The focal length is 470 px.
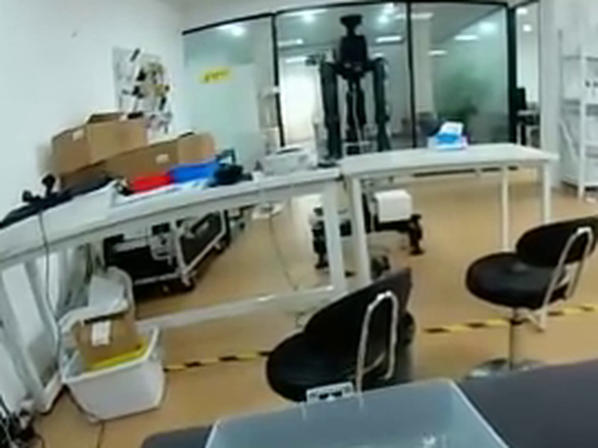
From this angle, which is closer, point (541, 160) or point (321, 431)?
point (321, 431)

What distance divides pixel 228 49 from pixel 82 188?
428.8 centimetres

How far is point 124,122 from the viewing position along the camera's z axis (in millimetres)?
3170

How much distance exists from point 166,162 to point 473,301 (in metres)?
1.946

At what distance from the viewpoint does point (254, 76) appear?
561.4 centimetres

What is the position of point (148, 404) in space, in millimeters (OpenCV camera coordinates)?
(-624, 644, 1682)

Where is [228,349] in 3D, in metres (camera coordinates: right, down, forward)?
(-0.335, 0.544, 2.069)

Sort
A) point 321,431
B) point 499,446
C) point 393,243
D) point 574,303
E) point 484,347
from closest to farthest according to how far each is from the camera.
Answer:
point 499,446, point 321,431, point 484,347, point 574,303, point 393,243

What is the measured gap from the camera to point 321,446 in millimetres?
229

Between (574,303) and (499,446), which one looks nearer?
(499,446)

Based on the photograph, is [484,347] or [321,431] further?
[484,347]

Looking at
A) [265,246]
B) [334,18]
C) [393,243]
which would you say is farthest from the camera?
[334,18]

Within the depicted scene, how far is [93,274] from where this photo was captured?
264.8cm

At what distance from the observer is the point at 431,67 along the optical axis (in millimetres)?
5365

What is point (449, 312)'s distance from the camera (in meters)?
2.048

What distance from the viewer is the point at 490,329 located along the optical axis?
1.817 m

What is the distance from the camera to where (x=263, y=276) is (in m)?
2.979

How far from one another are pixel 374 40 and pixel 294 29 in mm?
966

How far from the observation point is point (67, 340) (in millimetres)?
1810

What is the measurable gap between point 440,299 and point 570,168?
2852 mm

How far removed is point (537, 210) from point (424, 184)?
1.687 meters

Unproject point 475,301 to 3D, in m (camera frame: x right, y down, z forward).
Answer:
(0.840, 0.362, 2.101)

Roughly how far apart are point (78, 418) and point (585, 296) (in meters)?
2.407
